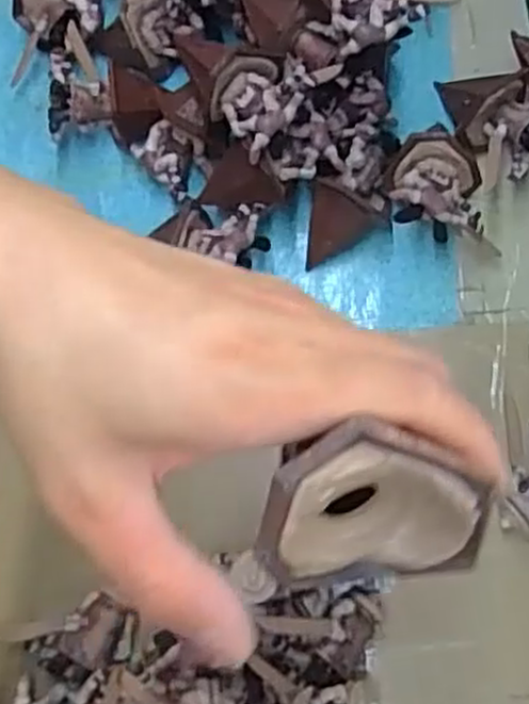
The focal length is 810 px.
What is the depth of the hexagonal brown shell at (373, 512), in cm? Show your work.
Edge pixels: (265, 501), (491, 501)
Physical size ≈ 5.9 cm
Size in the image = 491 − 265 = 226 px
Distance = focal length × physical size ÷ size in the image = 810 × 5.9 ÷ 226 = 21.1 cm
